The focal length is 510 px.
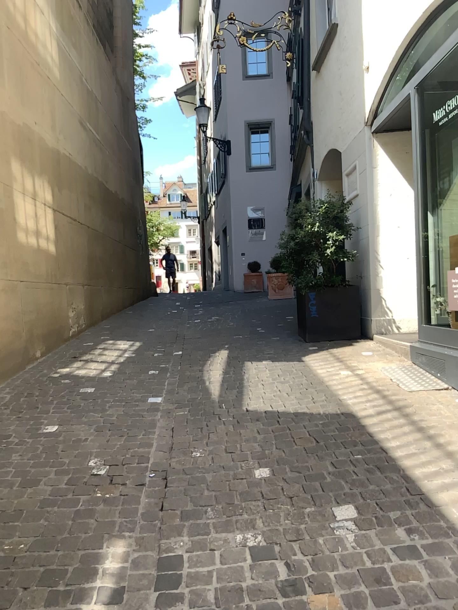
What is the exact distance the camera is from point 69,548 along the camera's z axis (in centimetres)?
208

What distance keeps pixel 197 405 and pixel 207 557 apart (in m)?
1.81

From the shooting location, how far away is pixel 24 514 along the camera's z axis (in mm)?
2314

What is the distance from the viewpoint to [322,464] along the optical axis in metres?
2.67

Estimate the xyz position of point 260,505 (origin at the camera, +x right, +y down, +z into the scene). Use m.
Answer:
(0.14, 0.93, 2.34)

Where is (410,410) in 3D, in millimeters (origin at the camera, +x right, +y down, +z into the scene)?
(1190, 704, 3367)

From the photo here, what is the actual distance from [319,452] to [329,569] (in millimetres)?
964

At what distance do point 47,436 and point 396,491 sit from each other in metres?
2.09

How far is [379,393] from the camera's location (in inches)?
147

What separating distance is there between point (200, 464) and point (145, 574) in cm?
91

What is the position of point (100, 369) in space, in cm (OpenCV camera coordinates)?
(-124, 63, 487)

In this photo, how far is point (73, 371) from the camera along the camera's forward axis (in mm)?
4785

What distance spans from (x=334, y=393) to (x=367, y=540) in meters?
1.81

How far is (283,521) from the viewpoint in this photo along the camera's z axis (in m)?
2.20

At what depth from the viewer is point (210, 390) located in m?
4.10

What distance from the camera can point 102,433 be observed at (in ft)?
10.6

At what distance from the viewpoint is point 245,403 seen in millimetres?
3734
